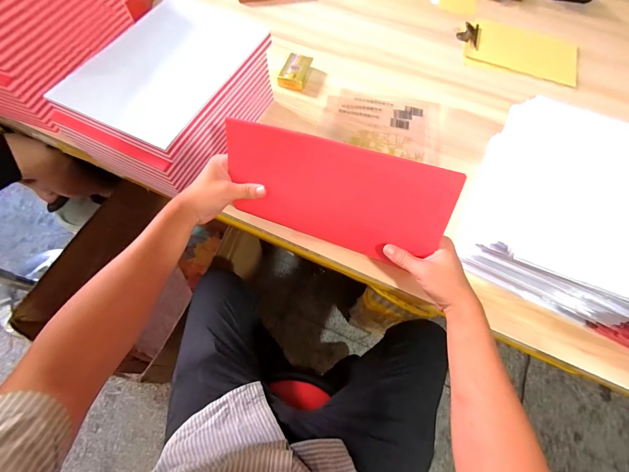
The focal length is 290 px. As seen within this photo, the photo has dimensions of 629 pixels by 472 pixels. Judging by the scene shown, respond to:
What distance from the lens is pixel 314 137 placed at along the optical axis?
1.275 ft

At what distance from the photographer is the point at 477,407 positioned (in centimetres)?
32.1

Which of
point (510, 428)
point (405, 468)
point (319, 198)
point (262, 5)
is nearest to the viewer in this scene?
point (510, 428)

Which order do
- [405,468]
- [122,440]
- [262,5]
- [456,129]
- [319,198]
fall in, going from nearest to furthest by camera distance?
[319,198]
[405,468]
[456,129]
[262,5]
[122,440]

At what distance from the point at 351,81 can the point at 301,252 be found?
0.417m

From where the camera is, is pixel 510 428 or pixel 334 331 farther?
pixel 334 331

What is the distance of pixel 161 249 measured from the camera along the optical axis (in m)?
0.377

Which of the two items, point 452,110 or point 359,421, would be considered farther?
point 452,110

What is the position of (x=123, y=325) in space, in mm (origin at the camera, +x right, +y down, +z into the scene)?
(-222, 104, 343)

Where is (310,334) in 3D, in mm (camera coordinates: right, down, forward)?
(-18, 396, 1187)

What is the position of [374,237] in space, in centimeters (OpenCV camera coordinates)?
(8.4, 0.2, 41.2)

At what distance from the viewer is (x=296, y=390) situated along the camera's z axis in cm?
63.7

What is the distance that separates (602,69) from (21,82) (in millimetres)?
1228

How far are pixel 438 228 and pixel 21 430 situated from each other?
1.446ft

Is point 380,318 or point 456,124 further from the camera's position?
point 380,318

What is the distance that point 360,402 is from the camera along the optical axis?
1.752 ft

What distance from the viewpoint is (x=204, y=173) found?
40.2 centimetres

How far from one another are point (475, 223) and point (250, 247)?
0.761 metres

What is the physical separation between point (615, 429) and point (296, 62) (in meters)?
1.668

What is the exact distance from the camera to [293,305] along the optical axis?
48.29 inches

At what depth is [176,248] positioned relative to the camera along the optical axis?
39.6 centimetres

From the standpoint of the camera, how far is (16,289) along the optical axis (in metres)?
1.175

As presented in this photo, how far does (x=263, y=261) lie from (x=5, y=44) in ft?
3.157
